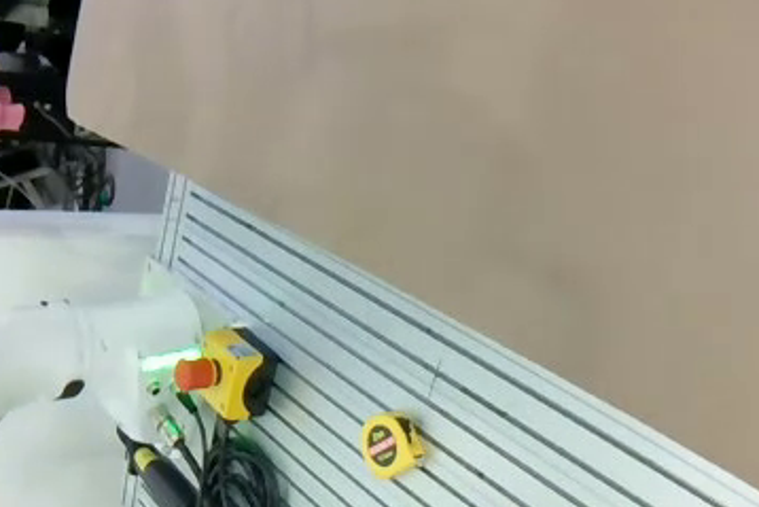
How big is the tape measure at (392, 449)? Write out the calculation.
Actual size ≈ 5.7 cm
Edge pixels: (376, 416), (404, 471)
Size in the image = √((404 − 376)² + (471 − 416)²) = 62 px
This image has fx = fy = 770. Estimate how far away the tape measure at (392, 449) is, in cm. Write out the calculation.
Depth = focal length × actual size / size in the image = 770 × 5.7 / 62 = 70.8 cm
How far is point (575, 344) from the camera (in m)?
0.420
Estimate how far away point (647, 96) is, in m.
0.372
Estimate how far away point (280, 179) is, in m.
0.605
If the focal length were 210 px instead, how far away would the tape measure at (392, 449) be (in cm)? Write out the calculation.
Depth = focal length × actual size / size in the image = 210 × 5.7 / 62 = 19.3 cm
